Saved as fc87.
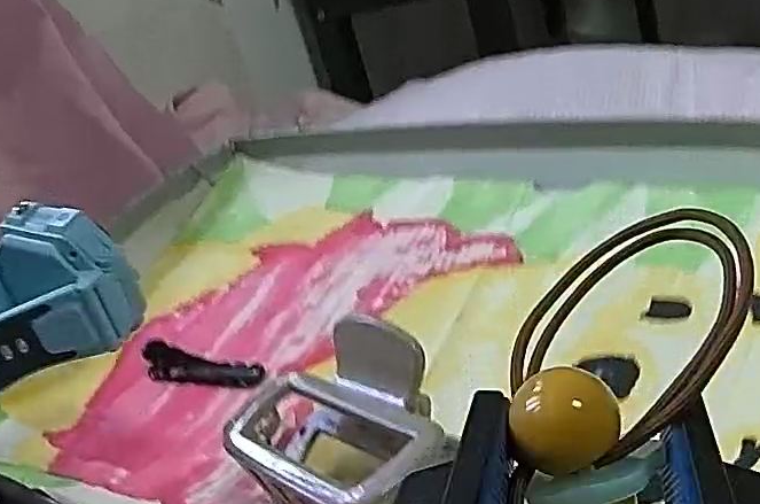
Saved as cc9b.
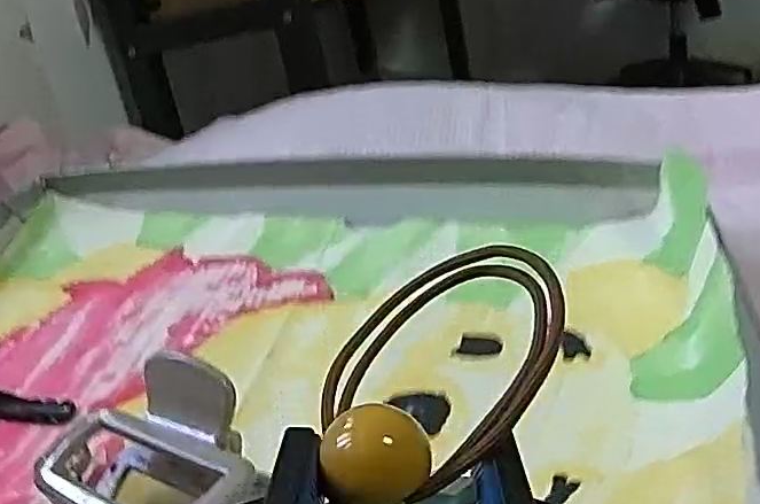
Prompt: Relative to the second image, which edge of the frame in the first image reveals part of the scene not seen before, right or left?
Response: left

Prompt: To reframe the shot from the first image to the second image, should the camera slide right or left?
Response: right

